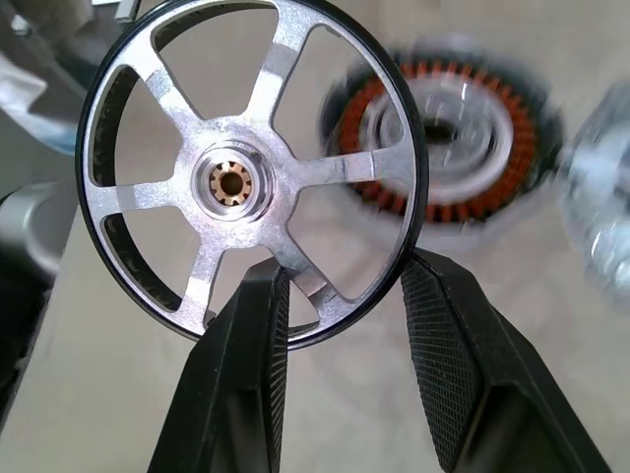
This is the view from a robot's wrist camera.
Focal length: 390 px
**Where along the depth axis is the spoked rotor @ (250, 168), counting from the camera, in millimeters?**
around 90 mm

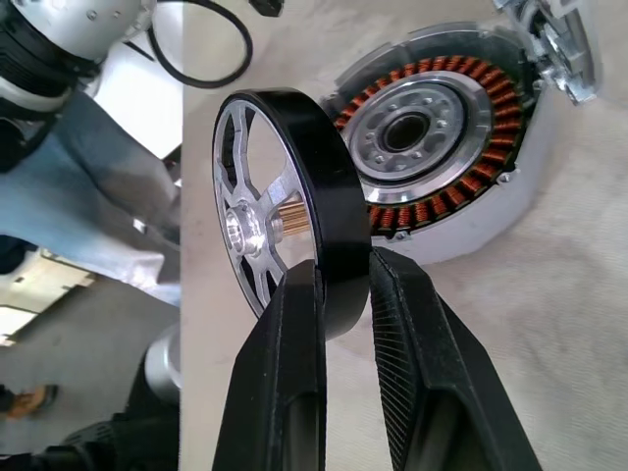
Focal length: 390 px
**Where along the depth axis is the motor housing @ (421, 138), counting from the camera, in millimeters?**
around 156 mm

